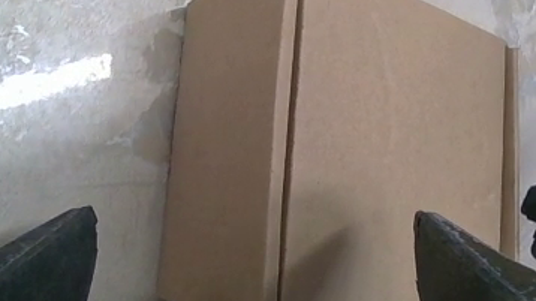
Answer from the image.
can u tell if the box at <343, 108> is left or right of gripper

right

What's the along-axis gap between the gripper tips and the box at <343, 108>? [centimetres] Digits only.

3.3

